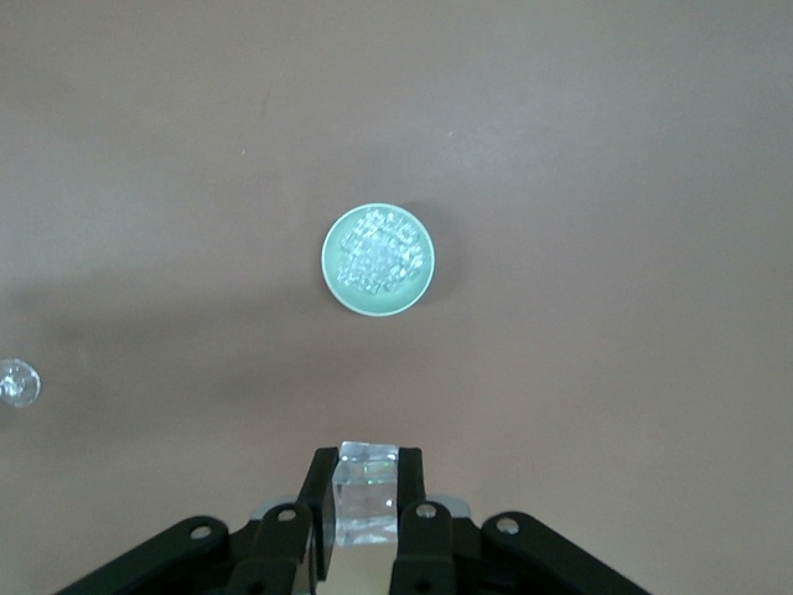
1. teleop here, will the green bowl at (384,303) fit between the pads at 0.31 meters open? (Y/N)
Y.
